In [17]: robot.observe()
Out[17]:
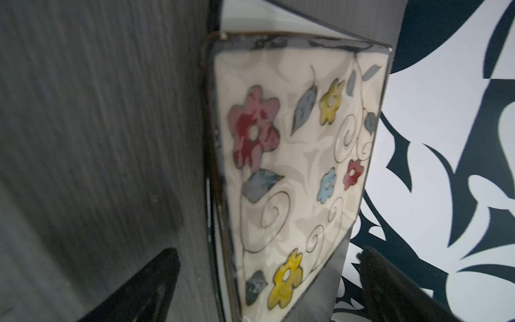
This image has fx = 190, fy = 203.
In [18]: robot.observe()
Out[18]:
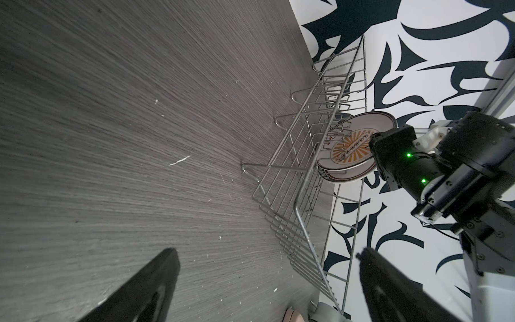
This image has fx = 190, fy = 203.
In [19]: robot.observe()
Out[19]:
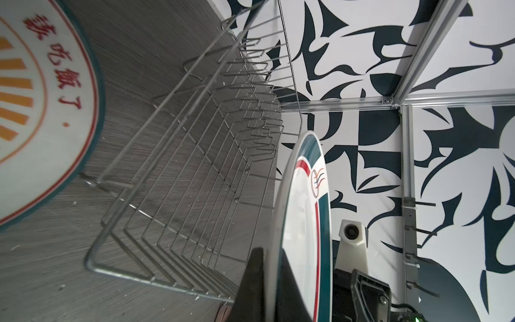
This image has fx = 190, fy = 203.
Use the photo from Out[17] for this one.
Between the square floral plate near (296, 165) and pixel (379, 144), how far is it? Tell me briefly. Close to 326 millimetres.
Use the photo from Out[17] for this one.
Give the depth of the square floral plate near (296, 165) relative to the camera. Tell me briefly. It's about 133 millimetres away.
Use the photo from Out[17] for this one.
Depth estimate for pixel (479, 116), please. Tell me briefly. Its depth is about 263 millimetres.
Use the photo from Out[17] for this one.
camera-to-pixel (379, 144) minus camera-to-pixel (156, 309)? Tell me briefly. Depth difference is 285 millimetres.
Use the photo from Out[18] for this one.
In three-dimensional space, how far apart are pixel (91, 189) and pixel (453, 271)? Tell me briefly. My estimate is 878 millimetres.
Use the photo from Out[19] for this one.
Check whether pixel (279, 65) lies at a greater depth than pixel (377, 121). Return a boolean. false
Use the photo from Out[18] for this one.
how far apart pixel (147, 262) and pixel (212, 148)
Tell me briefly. Estimated: 121 millimetres.
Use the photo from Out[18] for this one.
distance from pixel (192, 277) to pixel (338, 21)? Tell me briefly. About 513 millimetres apart.
